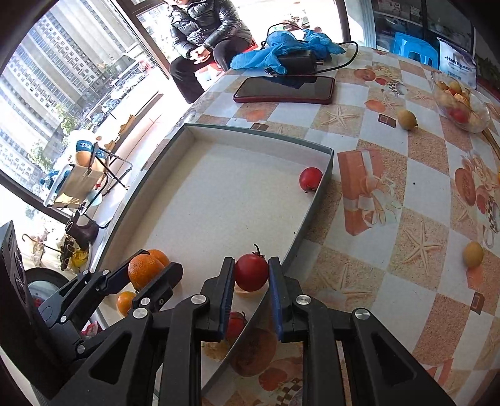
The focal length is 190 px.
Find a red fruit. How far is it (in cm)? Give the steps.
Position in the image: (252, 272)
Endpoints: (240, 257), (264, 284)
Span in pixels = sqrt((264 - 240)^2 + (284 - 257)^2) = 36 px
Physical span: about 2.2 cm
Distance from the camera = focal length * physical span / span in pixels = 190 * 2.2 / 36 = 11.6 cm
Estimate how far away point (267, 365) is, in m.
0.128
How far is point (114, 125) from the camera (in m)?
1.414
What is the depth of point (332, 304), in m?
0.135
